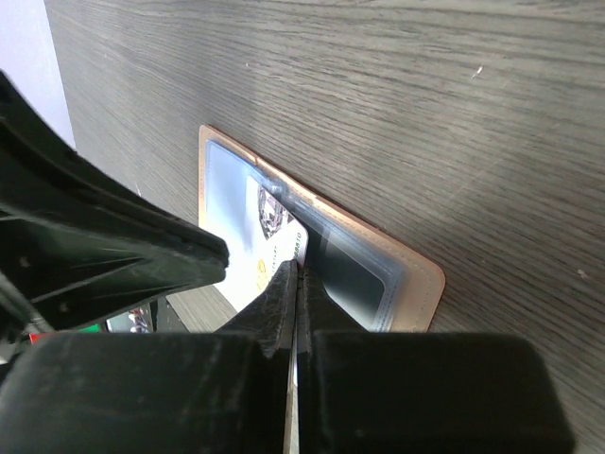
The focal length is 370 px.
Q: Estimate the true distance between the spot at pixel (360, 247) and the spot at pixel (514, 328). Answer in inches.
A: ~2.2 inches.
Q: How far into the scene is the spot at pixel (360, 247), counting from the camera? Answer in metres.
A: ~0.134 metres.
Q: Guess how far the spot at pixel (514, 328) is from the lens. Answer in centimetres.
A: ~9.8 centimetres.
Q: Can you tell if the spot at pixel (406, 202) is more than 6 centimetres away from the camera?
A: Yes.
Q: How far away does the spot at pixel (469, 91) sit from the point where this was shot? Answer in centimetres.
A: ~9.2 centimetres.
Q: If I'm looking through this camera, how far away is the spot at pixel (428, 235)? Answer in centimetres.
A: ~11.2 centimetres.
